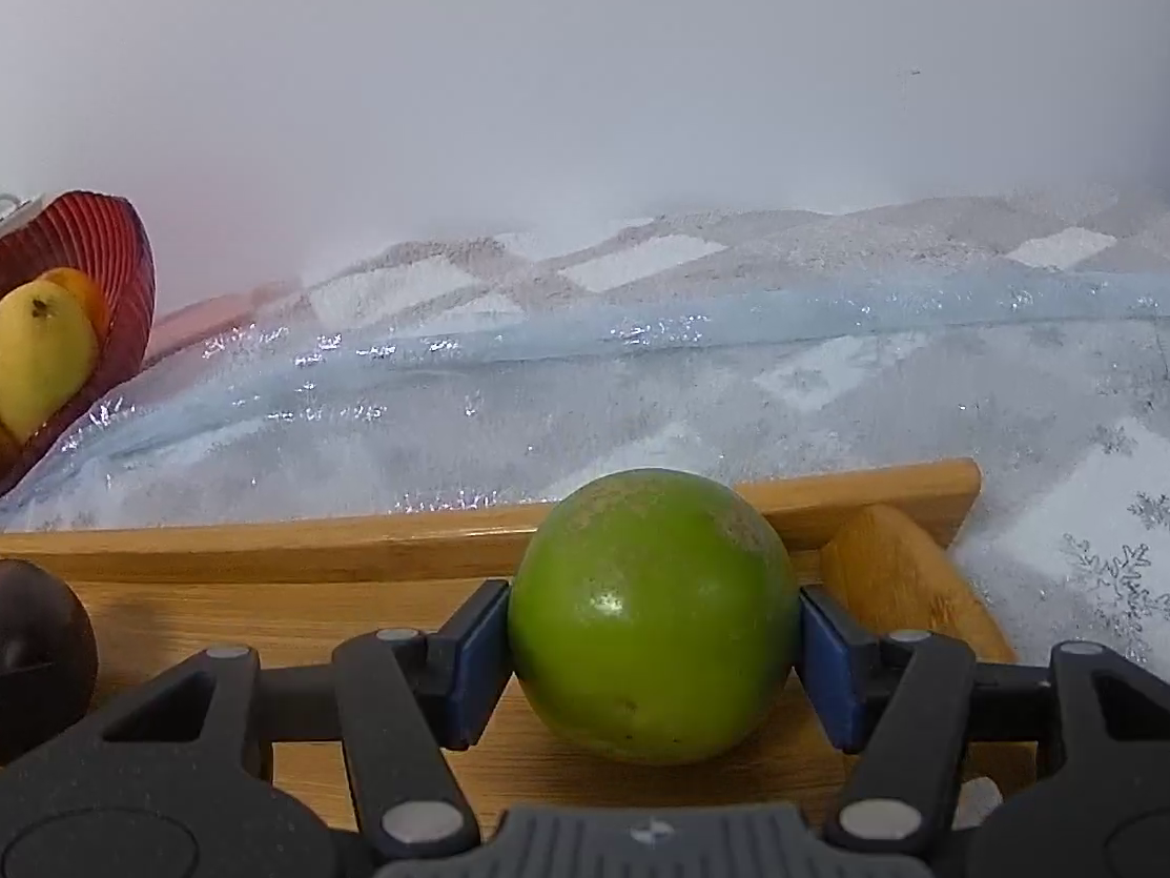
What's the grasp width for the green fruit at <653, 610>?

About 1.9 inches across.

